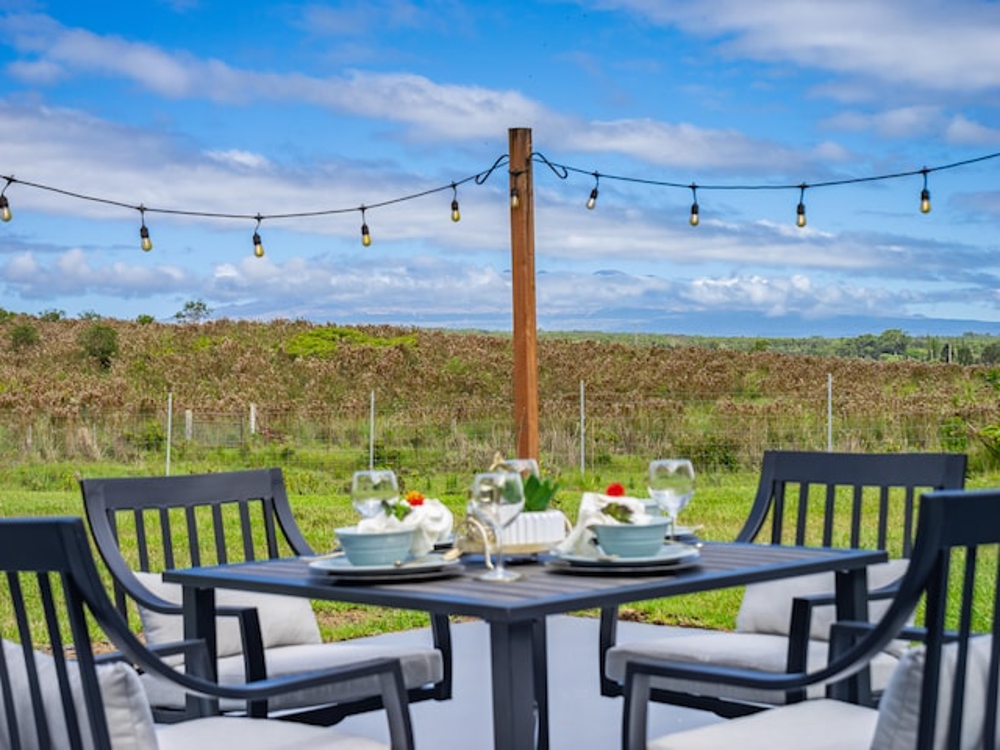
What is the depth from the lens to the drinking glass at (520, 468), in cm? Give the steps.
Edges: (504, 464), (538, 464)
Real size across the line of sight ≈ 7.2 cm
Apparent size = 538 - 504 = 34 px
Focal length ≈ 1440 px
Depth = focal length × real size / apparent size = 1440 × 7.2 / 34 = 304.9 cm
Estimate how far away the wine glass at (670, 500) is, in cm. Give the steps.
Edges: (673, 459), (673, 536)
Real size across the line of sight ≈ 16.7 cm
Apparent size = 536 - 459 = 77 px
Depth = focal length × real size / apparent size = 1440 × 16.7 / 77 = 312.3 cm
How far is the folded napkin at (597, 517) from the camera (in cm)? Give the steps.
Edges: (559, 553), (641, 499)
Real size across the line of sight ≈ 19.7 cm
Apparent size = √((641 - 559)² + (553 - 499)²) = 98 px
Depth = focal length × real size / apparent size = 1440 × 19.7 / 98 = 289.5 cm
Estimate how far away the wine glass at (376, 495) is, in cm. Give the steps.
Edges: (372, 469), (372, 518)
Real size across the line of sight ≈ 9.9 cm
Apparent size = 518 - 469 = 49 px
Depth = focal length × real size / apparent size = 1440 × 9.9 / 49 = 290.9 cm
